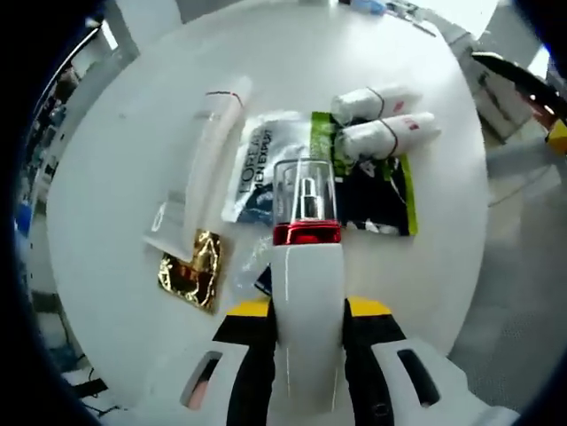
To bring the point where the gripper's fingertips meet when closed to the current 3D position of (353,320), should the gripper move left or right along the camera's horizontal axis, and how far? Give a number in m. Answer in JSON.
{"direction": "right", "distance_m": 0.027}

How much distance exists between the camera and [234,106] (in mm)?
148

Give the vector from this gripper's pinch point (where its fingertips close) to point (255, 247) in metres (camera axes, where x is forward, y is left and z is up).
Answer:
(0.012, 0.032, 0.029)

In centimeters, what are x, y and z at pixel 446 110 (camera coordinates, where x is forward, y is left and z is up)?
(18.6, -22.0, 16.4)

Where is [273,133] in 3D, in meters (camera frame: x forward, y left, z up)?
(0.159, 0.026, 0.078)

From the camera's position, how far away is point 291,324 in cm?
8.7

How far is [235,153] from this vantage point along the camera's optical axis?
0.16m

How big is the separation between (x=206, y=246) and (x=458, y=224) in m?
0.24

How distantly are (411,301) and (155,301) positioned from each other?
0.23 meters

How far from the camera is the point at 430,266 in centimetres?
13.4

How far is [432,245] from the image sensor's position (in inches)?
5.46

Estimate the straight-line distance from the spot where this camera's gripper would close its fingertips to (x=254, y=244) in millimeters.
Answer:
47

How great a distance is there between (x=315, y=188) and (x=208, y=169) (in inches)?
3.89

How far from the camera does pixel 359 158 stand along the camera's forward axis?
13.4cm

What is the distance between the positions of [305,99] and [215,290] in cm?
20.2

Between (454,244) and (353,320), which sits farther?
(454,244)

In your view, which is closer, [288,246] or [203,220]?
[288,246]

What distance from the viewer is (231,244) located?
5.35 inches

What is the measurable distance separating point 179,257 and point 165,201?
52 millimetres

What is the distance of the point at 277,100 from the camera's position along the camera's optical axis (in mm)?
174

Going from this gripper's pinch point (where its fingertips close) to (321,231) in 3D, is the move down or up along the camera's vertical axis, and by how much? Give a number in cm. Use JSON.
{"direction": "up", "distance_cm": 4.4}

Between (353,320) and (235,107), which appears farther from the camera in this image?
(235,107)

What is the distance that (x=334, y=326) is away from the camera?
0.279 feet

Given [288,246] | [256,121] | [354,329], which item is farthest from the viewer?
[256,121]

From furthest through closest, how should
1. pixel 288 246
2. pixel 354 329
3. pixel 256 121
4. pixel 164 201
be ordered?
pixel 256 121
pixel 164 201
pixel 288 246
pixel 354 329

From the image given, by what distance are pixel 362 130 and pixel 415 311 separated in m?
0.15

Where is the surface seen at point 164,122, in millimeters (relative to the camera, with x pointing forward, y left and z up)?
(171, 178, 123)
